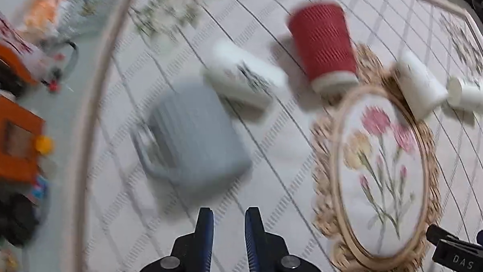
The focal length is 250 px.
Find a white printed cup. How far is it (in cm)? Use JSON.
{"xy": [245, 76], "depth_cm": 26.6}
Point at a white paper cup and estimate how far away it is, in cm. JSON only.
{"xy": [421, 86], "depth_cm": 25.3}
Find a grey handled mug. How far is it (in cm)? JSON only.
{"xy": [191, 138], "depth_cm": 24.5}
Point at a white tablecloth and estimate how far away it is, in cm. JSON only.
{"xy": [306, 167], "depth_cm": 29.4}
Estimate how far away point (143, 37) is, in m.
0.365
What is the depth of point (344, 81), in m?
0.266
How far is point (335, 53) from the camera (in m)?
0.261
